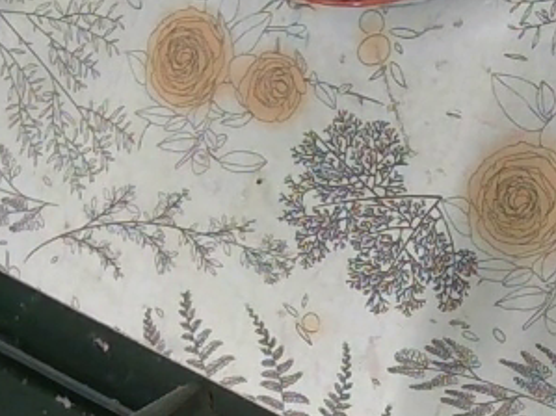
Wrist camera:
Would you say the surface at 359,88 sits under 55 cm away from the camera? yes
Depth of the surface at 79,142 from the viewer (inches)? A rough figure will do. The depth is 14 in.
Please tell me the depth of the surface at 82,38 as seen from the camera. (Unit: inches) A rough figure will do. Approximately 14 in.
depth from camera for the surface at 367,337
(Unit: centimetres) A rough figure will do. 29 cm, roughly.
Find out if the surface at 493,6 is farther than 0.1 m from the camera yes
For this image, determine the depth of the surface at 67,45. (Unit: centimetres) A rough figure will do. It's 37 cm away.
